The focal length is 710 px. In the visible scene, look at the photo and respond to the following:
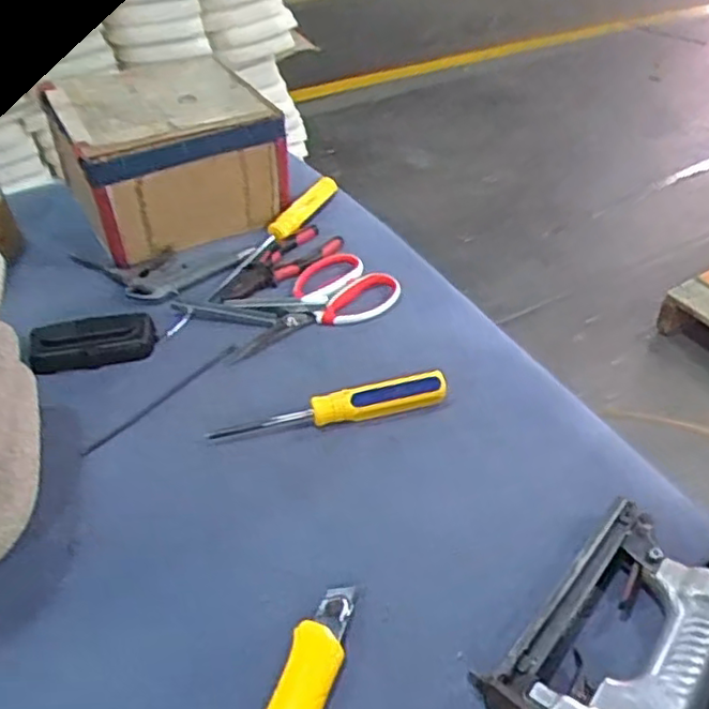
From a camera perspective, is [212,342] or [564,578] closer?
[564,578]

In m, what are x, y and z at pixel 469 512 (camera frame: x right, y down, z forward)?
(0.085, 0.117, 0.527)

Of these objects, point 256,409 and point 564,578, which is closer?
point 564,578

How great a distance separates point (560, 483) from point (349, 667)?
219mm

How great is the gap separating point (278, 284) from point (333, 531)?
0.305 metres

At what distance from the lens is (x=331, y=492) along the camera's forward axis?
536mm

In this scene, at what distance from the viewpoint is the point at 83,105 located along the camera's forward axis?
0.783 m

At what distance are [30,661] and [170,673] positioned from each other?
8.7 cm

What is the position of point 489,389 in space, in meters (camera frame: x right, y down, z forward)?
(0.120, 0.031, 0.631)

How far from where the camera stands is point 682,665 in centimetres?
41.0

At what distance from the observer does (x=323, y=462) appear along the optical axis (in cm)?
55.9

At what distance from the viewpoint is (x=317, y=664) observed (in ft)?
1.411

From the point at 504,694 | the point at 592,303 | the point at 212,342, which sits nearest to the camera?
the point at 504,694

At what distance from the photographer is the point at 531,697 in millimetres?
392

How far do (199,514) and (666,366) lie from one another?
57.59 inches

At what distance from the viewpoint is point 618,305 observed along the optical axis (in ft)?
6.220

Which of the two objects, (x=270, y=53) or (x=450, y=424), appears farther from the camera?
(x=270, y=53)

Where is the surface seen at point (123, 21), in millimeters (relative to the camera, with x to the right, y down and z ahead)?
(-555, -800, 1711)

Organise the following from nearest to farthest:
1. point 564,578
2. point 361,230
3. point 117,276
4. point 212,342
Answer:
point 564,578, point 212,342, point 117,276, point 361,230

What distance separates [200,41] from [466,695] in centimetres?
179.5

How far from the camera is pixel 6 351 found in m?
0.516

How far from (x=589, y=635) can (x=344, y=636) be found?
155 millimetres

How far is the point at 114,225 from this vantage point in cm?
73.9
